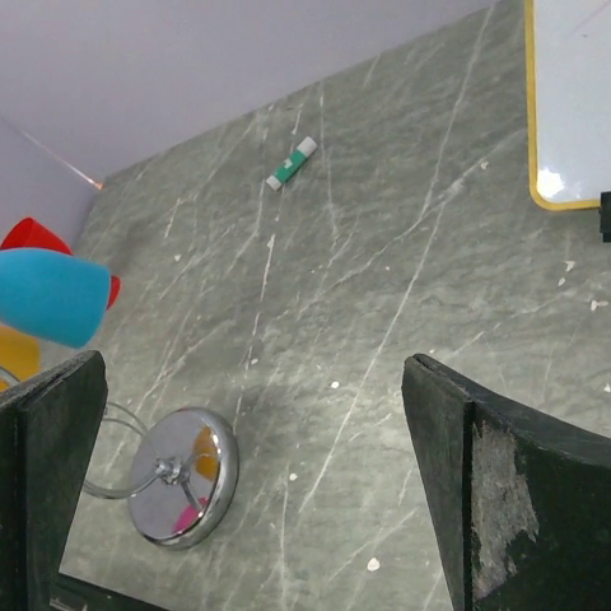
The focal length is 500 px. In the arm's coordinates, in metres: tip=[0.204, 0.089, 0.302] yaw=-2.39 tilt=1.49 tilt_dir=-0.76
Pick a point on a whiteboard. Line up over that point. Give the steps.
Whiteboard: at (598, 54)
Spot straight below the gripper: (510, 515)
Error right in the picture ≈ 0.158 m
Error up in the picture ≈ 0.297 m
Picture right, in the arm's axes = (cos(yaw), sin(yaw)) = (cos(-2.39), sin(-2.39)) = (-0.731, -0.683)
Picture up, in the arm's axes = (-sin(yaw), cos(yaw)) = (0.683, -0.731)
Move = error right * picture right + error up * picture up = 0.158 * (-0.731, -0.683) + 0.297 * (0.683, -0.731) = (0.087, -0.325) m
Target = tip + move = (0.204, 0.089) + (0.087, -0.325) = (0.291, -0.236) m
Length of the move = sqrt(0.087^2 + (-0.325)^2) = 0.336 m
Lined up before moving (within 0.02 m)? 0.336 >= 0.02, so no
